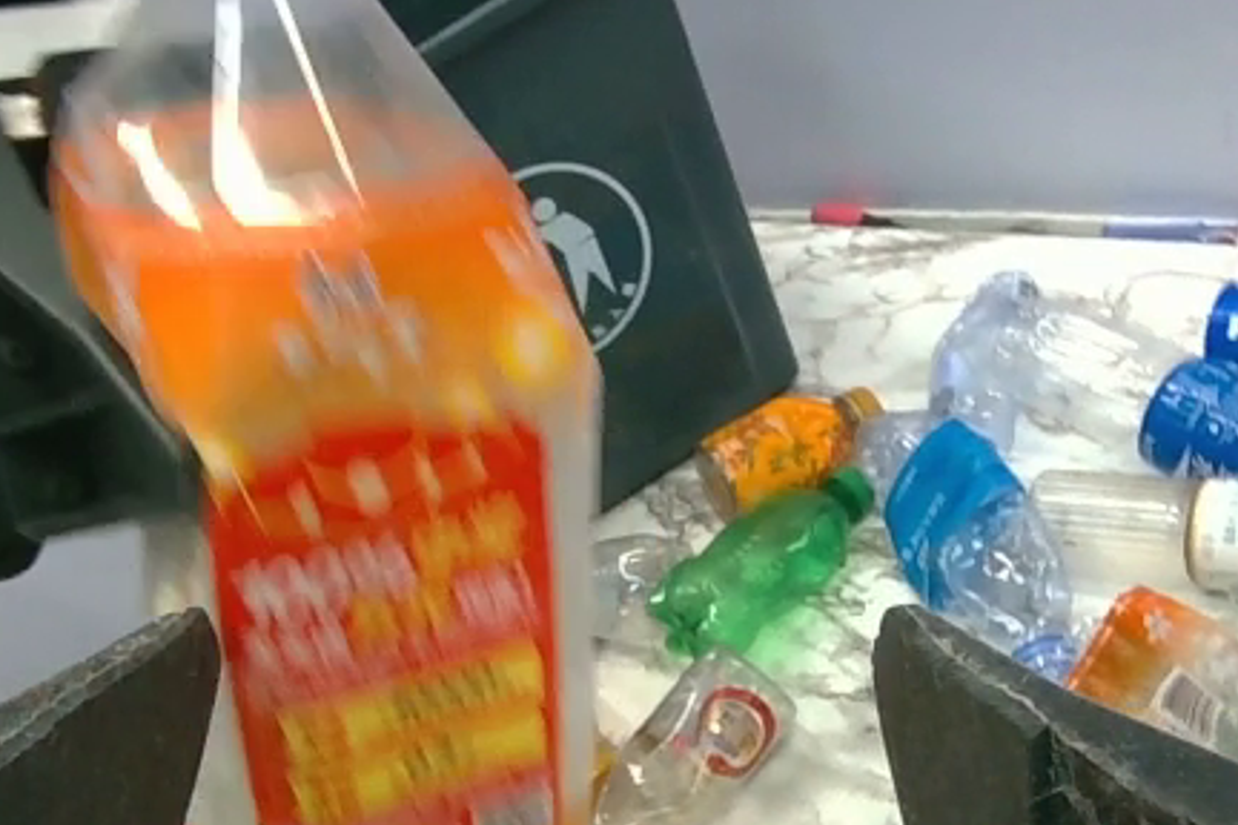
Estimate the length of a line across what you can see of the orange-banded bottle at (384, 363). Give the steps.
True size ≈ 5.7 cm
Edge pixels: (163, 408), (576, 325)
Apparent size = √((576 − 163)² + (408 − 325)²) = 421 px
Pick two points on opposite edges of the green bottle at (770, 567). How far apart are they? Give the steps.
True size ≈ 5.9 cm
Edge pixels: (733, 522), (799, 601)
Apparent size = √((799 − 733)² + (601 − 522)²) = 103 px
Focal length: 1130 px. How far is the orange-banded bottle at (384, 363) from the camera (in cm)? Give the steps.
Distance = focal length × true size / apparent size = 1130 × 5.7 / 421 = 15.3 cm
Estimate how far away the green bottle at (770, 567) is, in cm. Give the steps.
Distance = focal length × true size / apparent size = 1130 × 5.9 / 103 = 64.7 cm
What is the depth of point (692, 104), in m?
0.67
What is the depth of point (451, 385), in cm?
14.8
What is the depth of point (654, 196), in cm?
68.8
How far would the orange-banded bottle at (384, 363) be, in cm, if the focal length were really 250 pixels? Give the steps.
Distance = focal length × true size / apparent size = 250 × 5.7 / 421 = 3.4 cm
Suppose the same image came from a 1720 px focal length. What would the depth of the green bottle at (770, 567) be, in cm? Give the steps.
Distance = focal length × true size / apparent size = 1720 × 5.9 / 103 = 98.5 cm
